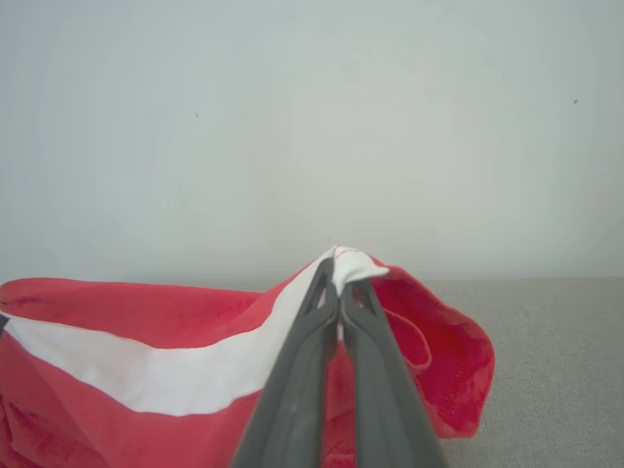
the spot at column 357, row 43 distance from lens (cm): 44.0
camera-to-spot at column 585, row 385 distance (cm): 23.5
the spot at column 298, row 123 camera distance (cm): 51.0
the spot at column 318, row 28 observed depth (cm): 44.7
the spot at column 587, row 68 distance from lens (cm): 36.9
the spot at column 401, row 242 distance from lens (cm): 54.8
